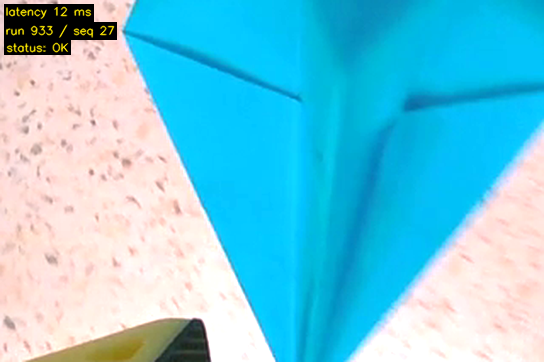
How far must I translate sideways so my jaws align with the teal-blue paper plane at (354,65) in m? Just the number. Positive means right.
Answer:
-0.007
